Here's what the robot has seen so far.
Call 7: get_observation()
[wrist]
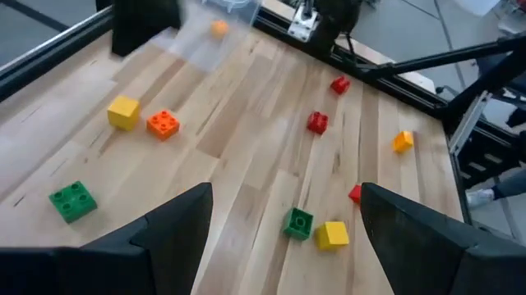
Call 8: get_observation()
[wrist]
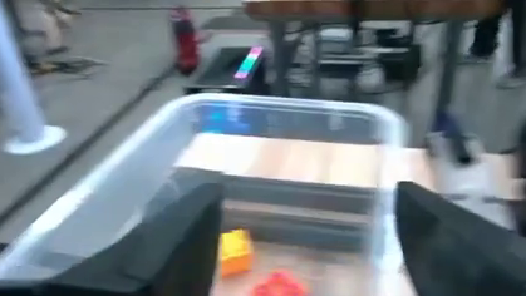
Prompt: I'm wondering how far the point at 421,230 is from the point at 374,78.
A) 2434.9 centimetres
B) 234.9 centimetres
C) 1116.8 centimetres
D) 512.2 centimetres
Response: B

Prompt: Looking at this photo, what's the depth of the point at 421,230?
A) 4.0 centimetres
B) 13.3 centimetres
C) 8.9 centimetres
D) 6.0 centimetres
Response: C

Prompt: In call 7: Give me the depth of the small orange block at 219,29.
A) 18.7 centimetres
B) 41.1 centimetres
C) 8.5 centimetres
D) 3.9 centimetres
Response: B

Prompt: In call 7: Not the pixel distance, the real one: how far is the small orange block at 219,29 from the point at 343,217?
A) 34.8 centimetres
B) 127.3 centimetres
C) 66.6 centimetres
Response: A

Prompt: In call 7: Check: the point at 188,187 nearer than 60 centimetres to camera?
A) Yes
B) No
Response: A

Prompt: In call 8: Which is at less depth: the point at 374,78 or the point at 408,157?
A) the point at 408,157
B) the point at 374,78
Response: A

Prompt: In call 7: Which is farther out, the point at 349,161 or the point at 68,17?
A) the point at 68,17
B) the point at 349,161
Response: A

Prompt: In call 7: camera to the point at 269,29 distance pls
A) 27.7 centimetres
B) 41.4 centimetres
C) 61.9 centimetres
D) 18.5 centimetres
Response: C

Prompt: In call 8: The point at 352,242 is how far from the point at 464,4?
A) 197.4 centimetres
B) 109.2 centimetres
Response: B

